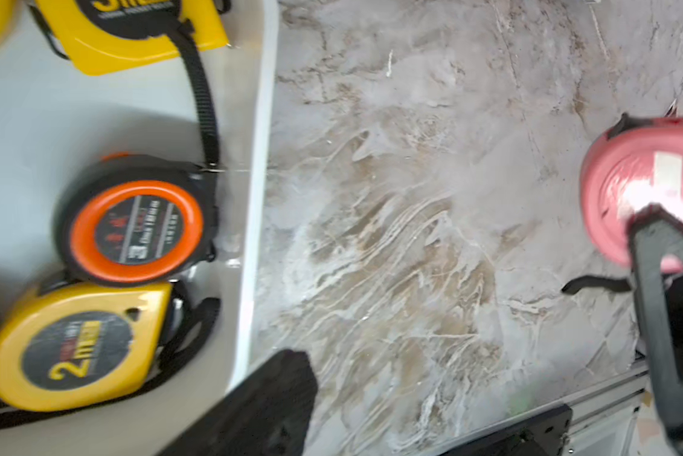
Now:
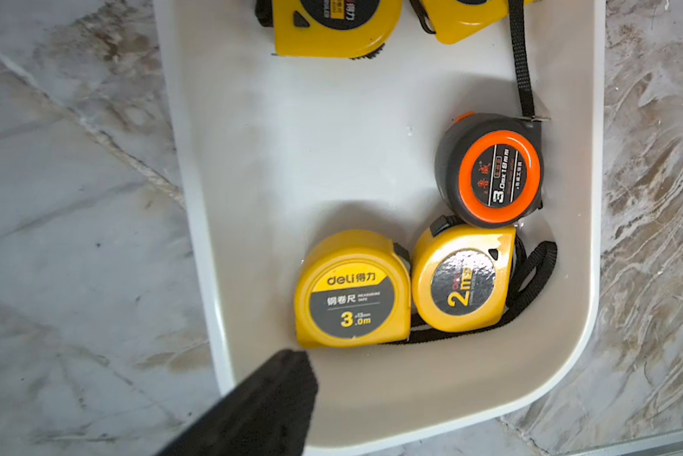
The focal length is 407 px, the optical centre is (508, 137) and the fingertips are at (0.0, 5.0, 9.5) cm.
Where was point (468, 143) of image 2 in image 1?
[94, 192]
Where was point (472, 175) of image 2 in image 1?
[97, 228]
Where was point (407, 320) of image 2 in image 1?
out of view
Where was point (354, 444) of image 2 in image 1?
out of view
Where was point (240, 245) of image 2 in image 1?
out of view
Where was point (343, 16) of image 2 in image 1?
out of view
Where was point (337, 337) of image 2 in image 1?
out of view
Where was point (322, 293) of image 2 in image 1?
out of view
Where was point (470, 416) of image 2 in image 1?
out of view
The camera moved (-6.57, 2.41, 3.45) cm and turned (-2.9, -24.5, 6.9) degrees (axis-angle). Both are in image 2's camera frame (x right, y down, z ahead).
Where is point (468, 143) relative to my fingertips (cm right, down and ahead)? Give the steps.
Match in image 1: (94, 192)
Lens distortion: small
With the camera's turn undone = (94, 192) rotated by (2.9, 24.5, -6.9) degrees = (358, 188)
Disparity in x = 358 - 468 = -110 px
Pixels from centre = 358 - 508 = -150 px
Depth = (focal length · move right - pixels from centre · move ahead) / disparity = (407 · (-6.57) - (-150) · 3.45) / (-110) = (-2673.99 - (-517.5)) / (-110) = -2156.49 / (-110) = 19.6 cm
Right of the camera = (x - centre x) · depth / focal length = (468 - 508) · 19.6 / 407 = -1.9 cm
Down from the camera = (y - centre y) · depth / focal length = (143 - 137) · 19.6 / 407 = 0.3 cm
Offset = (right, down, depth) - fingertips = (-1.9, 0.3, 19.6) - (0.0, 5.0, 9.5) = (-1.9, -4.7, 10.1) cm
Would the fingertips close on that exact spot? no
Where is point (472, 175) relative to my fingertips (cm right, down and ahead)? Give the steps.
Match in image 1: (97, 228)
Lens distortion: small
With the camera's turn undone = (97, 228) rotated by (2.9, 24.5, -6.9) degrees = (364, 215)
Disparity in x = 364 - 472 = -108 px
Pixels from centre = 364 - 508 = -144 px
Depth = (focal length · move right - pixels from centre · move ahead) / disparity = (407 · (-6.57) - (-144) · 3.45) / (-108) = (-2673.99 - (-496.8)) / (-108) = -2177.19 / (-108) = 20.2 cm
Right of the camera = (x - centre x) · depth / focal length = (472 - 508) · 20.2 / 407 = -1.8 cm
Down from the camera = (y - centre y) · depth / focal length = (175 - 137) · 20.2 / 407 = 1.9 cm
Offset = (right, down, depth) - fingertips = (-1.8, 1.9, 20.2) - (0.0, 5.0, 9.5) = (-1.8, -3.1, 10.7) cm
Would the fingertips close on that exact spot? no
